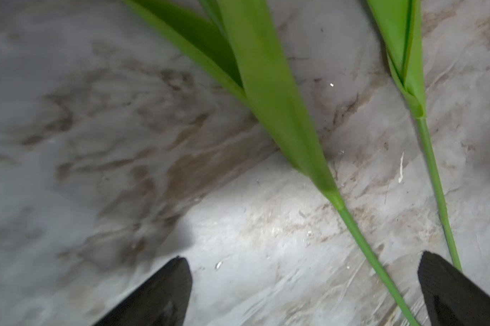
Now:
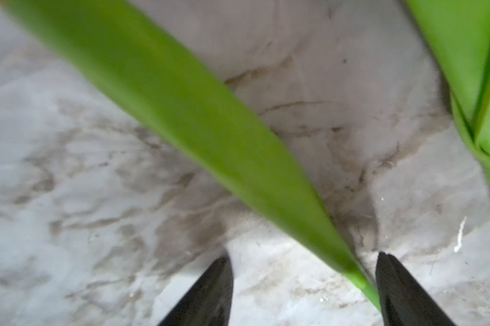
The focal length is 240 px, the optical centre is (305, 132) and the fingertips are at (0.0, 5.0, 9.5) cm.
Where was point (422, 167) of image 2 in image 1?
[373, 112]
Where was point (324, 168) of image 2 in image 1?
[309, 111]
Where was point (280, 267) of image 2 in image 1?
[274, 204]
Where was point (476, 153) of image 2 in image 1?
[405, 94]
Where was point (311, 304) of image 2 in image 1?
[299, 240]
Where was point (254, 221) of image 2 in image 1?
[256, 158]
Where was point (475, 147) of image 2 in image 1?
[404, 89]
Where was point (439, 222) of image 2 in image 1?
[387, 157]
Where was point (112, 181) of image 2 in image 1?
[132, 121]
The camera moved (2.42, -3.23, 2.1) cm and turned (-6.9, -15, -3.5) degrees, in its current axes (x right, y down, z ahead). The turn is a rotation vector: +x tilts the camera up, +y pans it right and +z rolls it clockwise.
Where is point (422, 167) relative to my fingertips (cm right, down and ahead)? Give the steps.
Match in image 1: (373, 112)
Lens distortion: small
Corrected for the turn = (373, 112) rotated by (6.9, 15, 3.5) degrees = (453, 85)
Shift in y = 85 - 167 = -82 px
Pixels from centre = 85 - 132 = -47 px
Depth = (focal length × move down - pixels from centre × move ahead) / shift = (240 × (-3.23) - (-47) × 2.1) / (-82) = (-775.2 - (-98.7)) / (-82) = -676.5 / (-82) = 8.2 cm
Right of the camera = (x - centre x) × depth / focal length = (422 - 305) × 8.2 / 240 = 4.0 cm
Down from the camera = (y - centre y) × depth / focal length = (167 - 132) × 8.2 / 240 = 1.2 cm
Offset = (right, down, depth) - fingertips = (4.0, 1.2, 8.2) - (0.0, 5.0, 9.5) = (4.0, -3.8, -1.3) cm
Is that point where the fingertips would close? no
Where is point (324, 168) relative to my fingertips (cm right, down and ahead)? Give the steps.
Match in image 1: (309, 111)
Lens distortion: small
Corrected for the turn = (309, 111) rotated by (6.9, 15, 3.5) degrees = (377, 82)
Shift in y = 82 - 168 = -86 px
Pixels from centre = 82 - 132 = -50 px
Depth = (focal length × move down - pixels from centre × move ahead) / shift = (240 × (-3.23) - (-50) × 2.1) / (-86) = (-775.2 - (-105)) / (-86) = -670.2 / (-86) = 7.8 cm
Right of the camera = (x - centre x) × depth / focal length = (324 - 305) × 7.8 / 240 = 0.6 cm
Down from the camera = (y - centre y) × depth / focal length = (168 - 132) × 7.8 / 240 = 1.2 cm
Offset = (right, down, depth) - fingertips = (0.6, 1.2, 7.8) - (0.0, 5.0, 9.5) = (0.6, -3.8, -1.7) cm
Is that point where the fingertips would close? no
